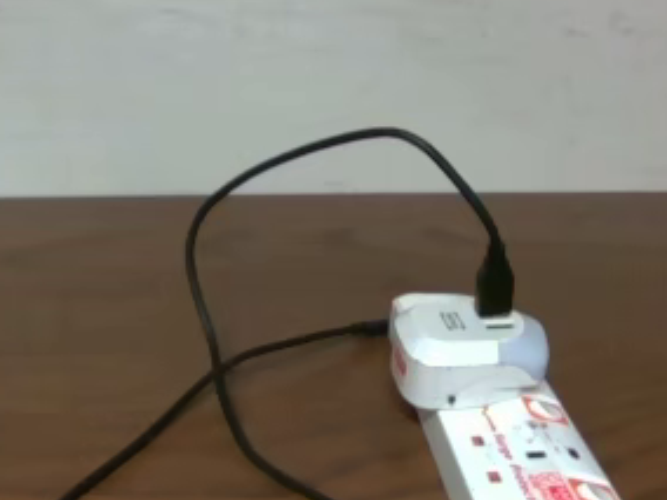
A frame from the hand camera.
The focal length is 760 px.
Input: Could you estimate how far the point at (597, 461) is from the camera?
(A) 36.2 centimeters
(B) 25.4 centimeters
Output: A
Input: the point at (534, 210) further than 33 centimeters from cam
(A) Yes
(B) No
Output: A
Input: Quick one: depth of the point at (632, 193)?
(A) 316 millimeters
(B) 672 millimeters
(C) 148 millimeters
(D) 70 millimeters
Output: B
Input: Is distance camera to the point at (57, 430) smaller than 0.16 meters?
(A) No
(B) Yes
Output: A
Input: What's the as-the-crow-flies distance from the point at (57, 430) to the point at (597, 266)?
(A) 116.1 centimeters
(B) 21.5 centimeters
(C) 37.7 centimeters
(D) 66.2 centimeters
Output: C
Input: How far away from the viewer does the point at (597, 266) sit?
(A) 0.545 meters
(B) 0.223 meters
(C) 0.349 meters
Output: A
